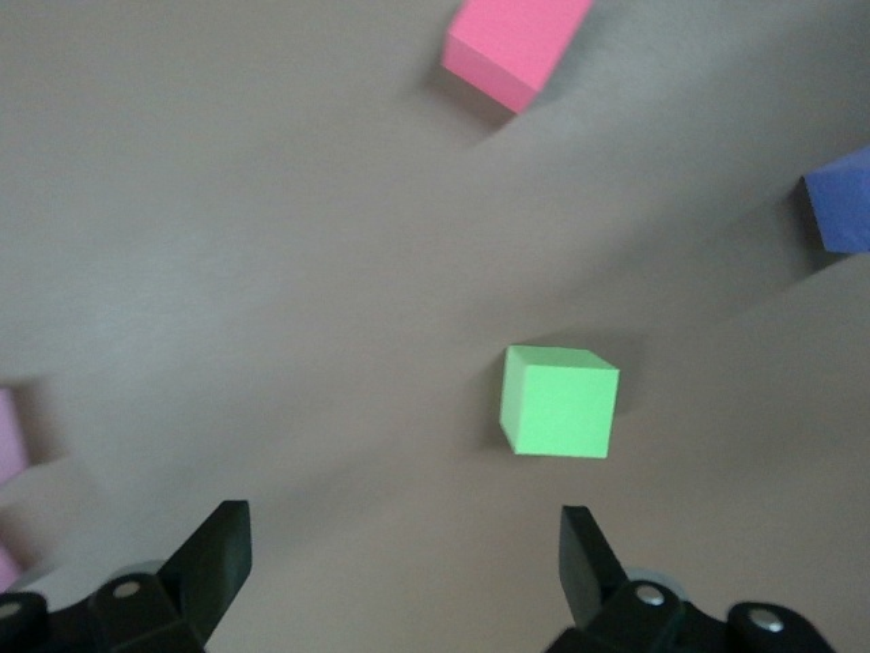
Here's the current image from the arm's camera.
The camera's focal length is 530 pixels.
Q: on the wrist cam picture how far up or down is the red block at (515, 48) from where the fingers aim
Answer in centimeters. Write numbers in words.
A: up: twenty-one centimetres
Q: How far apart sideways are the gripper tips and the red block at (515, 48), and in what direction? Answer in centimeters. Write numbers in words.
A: right: five centimetres
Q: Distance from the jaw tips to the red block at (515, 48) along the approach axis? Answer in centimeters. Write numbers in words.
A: fifteen centimetres
